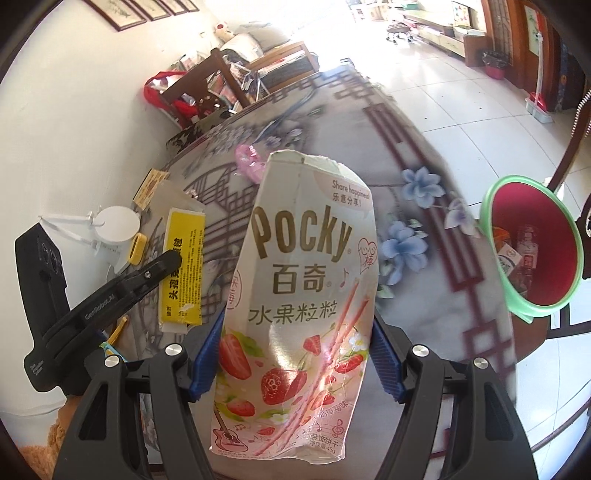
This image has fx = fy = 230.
Figure out the depth difference between the point at column 271, row 74 and the closer point at column 470, row 158
(in mm)
=> How much farther the point at column 271, row 74 is than the point at column 470, row 158 from the camera: 685 millimeters.
Now find how far the point at column 271, row 74 is from the point at column 460, row 367. (in mm)
=> In the real scene, the point at column 460, row 367 and the point at column 271, row 74 are separated by 2295 millimeters, point to point.
depth from camera for the point at column 288, row 119
(in mm)
=> The camera is separated from the point at column 288, row 119 by 449 millimeters.
camera to the point at column 191, row 144 distance pls
(in mm)
=> The depth of the point at column 191, row 144 is 668 millimeters.
camera to the point at column 413, row 90 distance pls
(in mm)
=> The estimated depth of the point at column 413, row 90 from the camera is 1334 millimeters.
What is the Euclidean distance between the point at column 440, row 115 and the point at column 288, row 119? (in mm)
=> As the crow flies, the point at column 440, row 115 to the point at column 288, row 119 is 1381 millimeters.
Depth of the point at column 440, row 115 from the viewer? (in mm)
=> The point at column 440, row 115 sits 1136 millimeters from the camera.
Need depth of the point at column 460, row 367 from the camera. (in mm)
=> From the viewpoint of this photo, the point at column 460, row 367 is 63 millimeters away.
